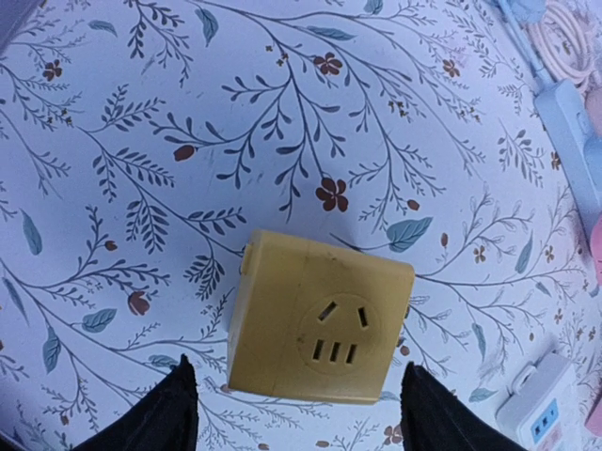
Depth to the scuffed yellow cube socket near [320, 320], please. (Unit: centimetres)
10.4
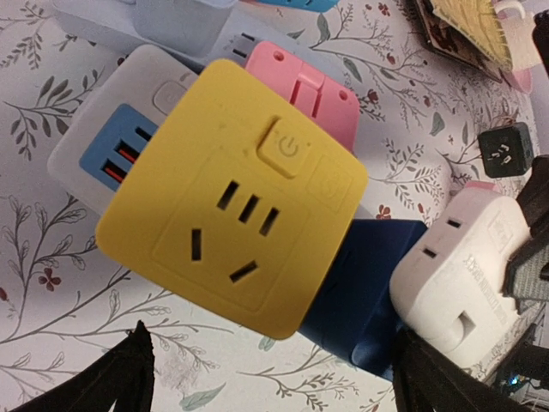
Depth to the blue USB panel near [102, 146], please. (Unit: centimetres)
10.7
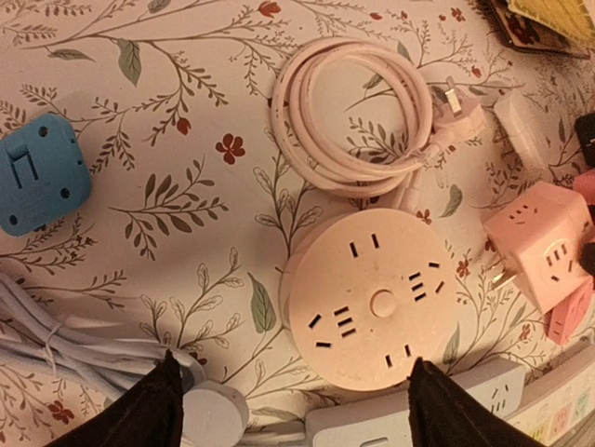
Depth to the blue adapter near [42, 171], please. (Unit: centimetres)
13.1
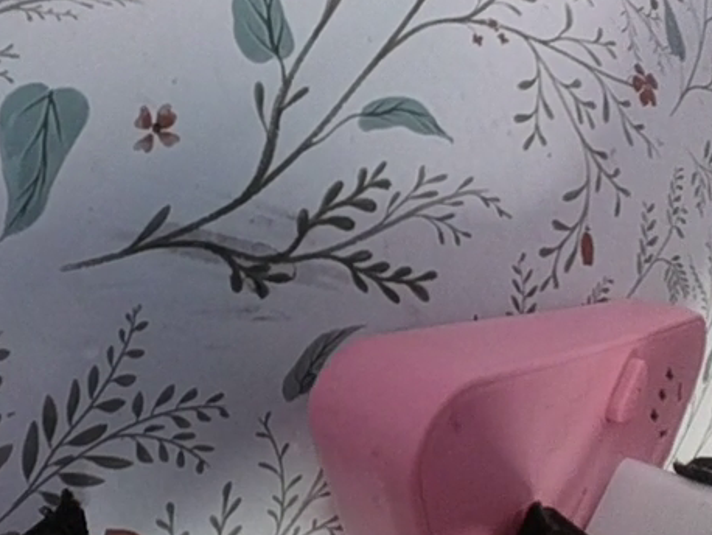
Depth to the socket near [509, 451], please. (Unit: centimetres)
8.8
